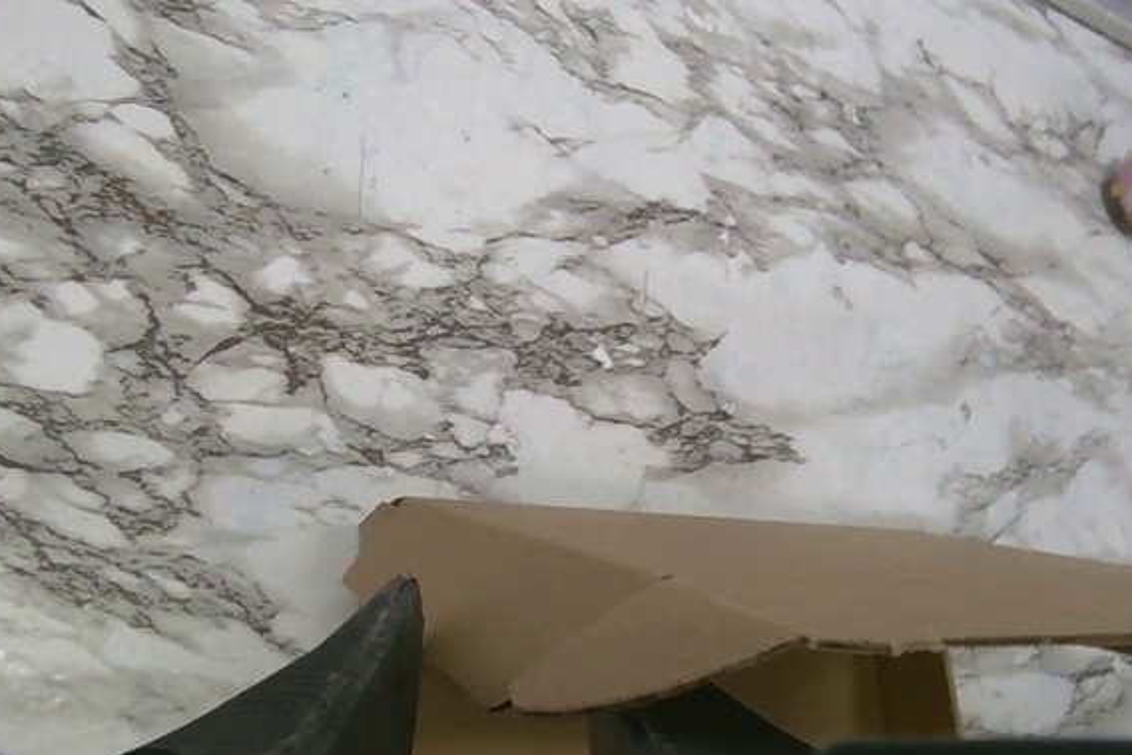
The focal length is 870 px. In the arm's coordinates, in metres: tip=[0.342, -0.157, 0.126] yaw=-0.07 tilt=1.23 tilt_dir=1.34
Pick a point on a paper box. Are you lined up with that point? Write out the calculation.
Paper box: pixel (594, 608)
Spot straight below the gripper: (348, 667)
Offset right in the image ≈ -0.001 m
Offset up in the image ≈ -0.009 m (as if seen from straight overhead; perspective puts the point's pixel above the landing spot)
Image right, in the arm's axes = (cos(yaw), sin(yaw)) = (cos(-0.07), sin(-0.07)) = (0.998, -0.070)
Image up, in the arm's axes = (-sin(yaw), cos(yaw)) = (0.070, 0.998)
Move = offset right × image right + offset up × image up = -0.001 × (0.998, -0.070) + (-0.009) × (0.070, 0.998) = (-0.002, -0.009) m
New position = tip + move = (0.342, -0.157) + (-0.002, -0.009) = (0.340, -0.166) m
Distance to move = √((-0.002)² + (-0.009)²) = 0.009 m
Lined up (within 0.02 m)? 0.009 < 0.02, so yes
